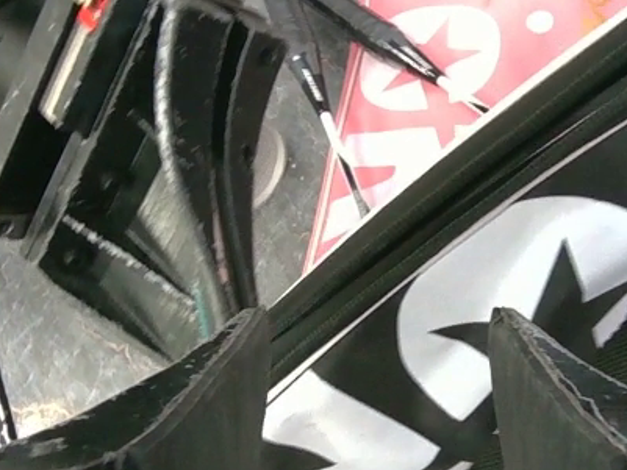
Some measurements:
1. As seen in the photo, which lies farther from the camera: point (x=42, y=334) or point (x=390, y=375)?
Point (x=42, y=334).
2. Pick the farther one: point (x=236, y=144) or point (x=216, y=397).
Point (x=236, y=144).
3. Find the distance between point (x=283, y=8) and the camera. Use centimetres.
49.2 centimeters.
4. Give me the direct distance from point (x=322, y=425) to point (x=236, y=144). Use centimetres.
9.2 centimeters.
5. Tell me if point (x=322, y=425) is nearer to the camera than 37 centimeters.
Yes.
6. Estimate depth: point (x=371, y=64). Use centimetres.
49.4 centimeters.
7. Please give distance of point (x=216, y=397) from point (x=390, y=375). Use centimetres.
10.4 centimeters.
